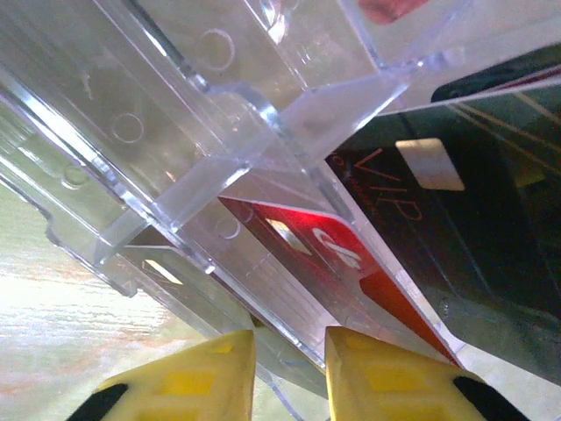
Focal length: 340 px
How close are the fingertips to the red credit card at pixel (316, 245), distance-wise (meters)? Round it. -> 0.04 m.
